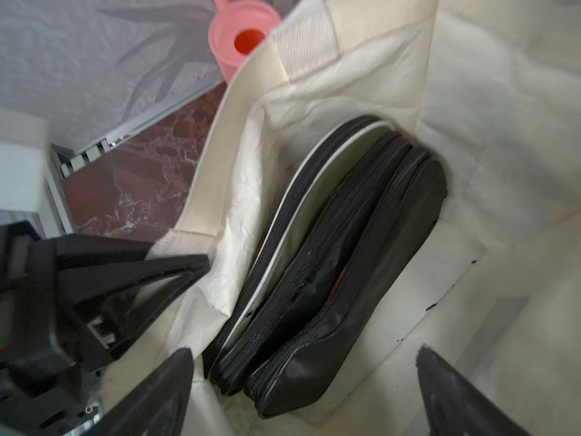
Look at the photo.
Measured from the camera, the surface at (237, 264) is 18.1 centimeters away.
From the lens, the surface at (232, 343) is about 18.9 centimeters away.
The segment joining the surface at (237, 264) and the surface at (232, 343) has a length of 5.9 centimeters.
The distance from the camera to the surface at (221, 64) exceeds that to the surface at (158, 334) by 13.2 centimeters.
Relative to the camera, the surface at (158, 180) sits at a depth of 40.9 centimeters.
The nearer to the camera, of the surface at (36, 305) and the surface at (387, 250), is the surface at (36, 305).
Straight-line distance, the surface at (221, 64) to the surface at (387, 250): 28.7 centimeters.
